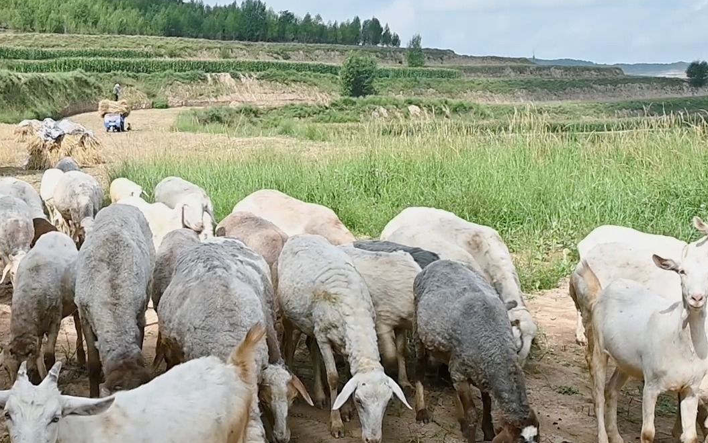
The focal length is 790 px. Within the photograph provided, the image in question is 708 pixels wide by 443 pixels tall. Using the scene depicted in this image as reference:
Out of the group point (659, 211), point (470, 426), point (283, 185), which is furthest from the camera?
point (283, 185)

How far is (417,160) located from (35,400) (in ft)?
34.4

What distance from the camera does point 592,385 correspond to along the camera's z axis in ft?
18.1

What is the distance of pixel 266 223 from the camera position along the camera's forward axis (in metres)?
7.81

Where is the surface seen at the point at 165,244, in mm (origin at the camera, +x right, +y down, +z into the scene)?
(-1640, 198, 6789)

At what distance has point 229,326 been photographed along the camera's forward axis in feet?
15.6

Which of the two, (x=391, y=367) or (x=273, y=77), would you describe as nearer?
(x=391, y=367)

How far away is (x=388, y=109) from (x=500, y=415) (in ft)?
109

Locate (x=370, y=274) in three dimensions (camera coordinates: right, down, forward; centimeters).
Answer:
(12, 41, 619)

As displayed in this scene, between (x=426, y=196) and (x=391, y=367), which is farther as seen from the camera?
(x=426, y=196)

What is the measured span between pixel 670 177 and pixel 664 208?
1047mm

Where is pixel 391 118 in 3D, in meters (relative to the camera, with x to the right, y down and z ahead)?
(0.96, -2.65, 20.27)

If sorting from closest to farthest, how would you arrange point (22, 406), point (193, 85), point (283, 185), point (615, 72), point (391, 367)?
point (22, 406) → point (391, 367) → point (283, 185) → point (193, 85) → point (615, 72)

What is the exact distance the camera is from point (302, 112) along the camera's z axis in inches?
1456

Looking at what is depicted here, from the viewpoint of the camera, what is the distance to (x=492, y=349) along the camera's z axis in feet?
16.8

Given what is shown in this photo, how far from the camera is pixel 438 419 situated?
562 cm

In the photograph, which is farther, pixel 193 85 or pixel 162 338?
pixel 193 85

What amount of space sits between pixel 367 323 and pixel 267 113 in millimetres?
33442

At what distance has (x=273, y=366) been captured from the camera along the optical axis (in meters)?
4.78

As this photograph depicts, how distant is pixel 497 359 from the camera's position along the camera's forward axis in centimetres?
509

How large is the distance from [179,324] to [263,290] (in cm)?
78

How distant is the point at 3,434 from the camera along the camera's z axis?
5010 mm

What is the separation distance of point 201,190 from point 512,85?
171 feet
